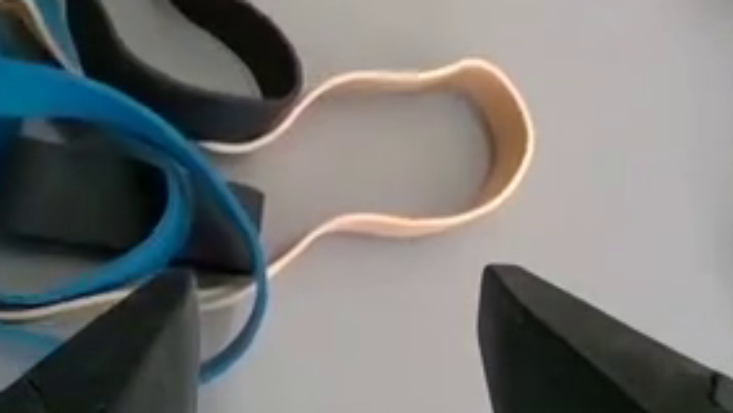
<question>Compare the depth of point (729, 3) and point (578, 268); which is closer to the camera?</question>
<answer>Point (578, 268).</answer>
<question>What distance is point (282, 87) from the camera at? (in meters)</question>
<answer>0.200 meters.</answer>
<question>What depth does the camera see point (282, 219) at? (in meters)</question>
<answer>0.196 meters.</answer>
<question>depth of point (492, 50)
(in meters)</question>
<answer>0.230 meters.</answer>
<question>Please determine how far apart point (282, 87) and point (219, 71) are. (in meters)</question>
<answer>0.015 meters.</answer>
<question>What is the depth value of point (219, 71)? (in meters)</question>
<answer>0.199 meters.</answer>
